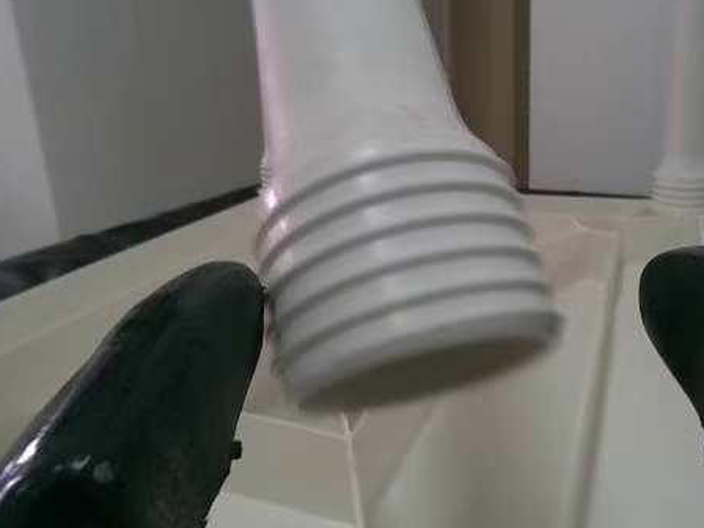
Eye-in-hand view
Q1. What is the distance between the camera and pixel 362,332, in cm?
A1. Looks like 8 cm.

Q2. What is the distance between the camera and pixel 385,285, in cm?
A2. Looks like 8 cm.

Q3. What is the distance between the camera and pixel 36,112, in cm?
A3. Looks like 84 cm.

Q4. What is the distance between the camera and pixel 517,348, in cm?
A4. Looks like 9 cm.

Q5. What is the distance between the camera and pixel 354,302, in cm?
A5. Looks like 8 cm.

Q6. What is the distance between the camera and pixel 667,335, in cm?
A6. Looks like 9 cm.

